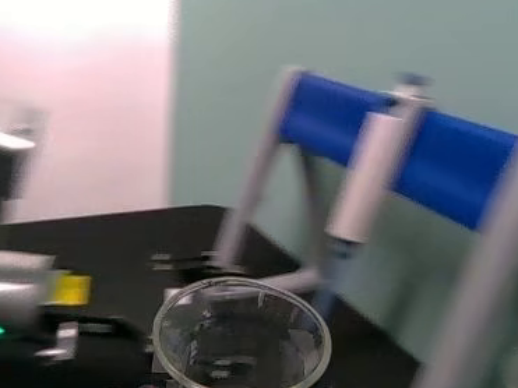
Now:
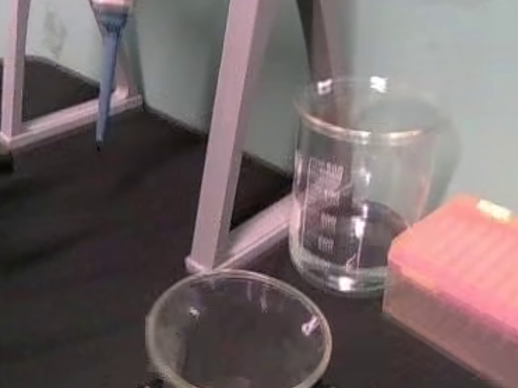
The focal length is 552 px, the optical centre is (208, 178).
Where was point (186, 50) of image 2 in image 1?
[384, 256]
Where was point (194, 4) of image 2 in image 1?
[402, 221]
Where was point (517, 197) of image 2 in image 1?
out of view
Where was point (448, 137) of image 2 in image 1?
out of view
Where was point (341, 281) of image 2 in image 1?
out of view
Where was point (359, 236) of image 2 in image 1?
out of view
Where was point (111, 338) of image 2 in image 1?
out of view
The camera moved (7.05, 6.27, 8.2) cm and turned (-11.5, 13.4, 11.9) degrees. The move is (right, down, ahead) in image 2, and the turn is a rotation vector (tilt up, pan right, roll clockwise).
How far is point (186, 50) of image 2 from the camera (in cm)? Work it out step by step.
Match in image 1: (384, 256)
Lens distortion: small
Without the rotation = (384, 256) rotated by (11.5, -13.4, -11.9) degrees = (250, 121)
Disparity in y = 121 - 50 = 71 px
Pixels from centre = 121 - 178 = -57 px
Depth = (focal length * move down - pixels from centre * move ahead) / disparity = (552 * 6.27 - (-57) * 8.2) / 71 = (3461.04 - (-467.4)) / 71 = 3928.44 / 71 = 55.3 cm
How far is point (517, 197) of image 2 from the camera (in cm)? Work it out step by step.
Match in image 1: out of view, so can't triangulate
Estimated depth: about 35.2 cm
